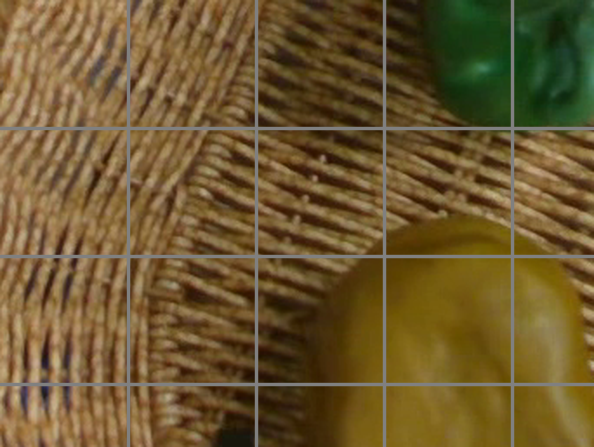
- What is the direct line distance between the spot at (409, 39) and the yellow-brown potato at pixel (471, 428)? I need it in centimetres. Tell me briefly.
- About 10.0 cm apart.
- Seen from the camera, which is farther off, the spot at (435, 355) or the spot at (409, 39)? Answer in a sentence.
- It's the spot at (409, 39).
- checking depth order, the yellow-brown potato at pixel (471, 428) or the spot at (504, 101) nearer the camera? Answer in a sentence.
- Pretty sure it's the yellow-brown potato at pixel (471, 428).
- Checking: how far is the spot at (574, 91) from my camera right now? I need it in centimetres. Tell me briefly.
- Depth: 21.1 cm.
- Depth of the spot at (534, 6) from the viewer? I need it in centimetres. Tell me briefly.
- Around 19.2 cm.
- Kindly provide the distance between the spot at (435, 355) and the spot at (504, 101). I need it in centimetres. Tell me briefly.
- Best guess: 6.0 cm.
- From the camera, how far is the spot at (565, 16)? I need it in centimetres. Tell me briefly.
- Roughly 20.2 cm from the viewpoint.
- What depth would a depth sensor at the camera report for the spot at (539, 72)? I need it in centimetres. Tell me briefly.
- Approximately 21.1 cm.
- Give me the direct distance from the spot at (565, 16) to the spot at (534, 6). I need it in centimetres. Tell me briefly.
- ~1.3 cm
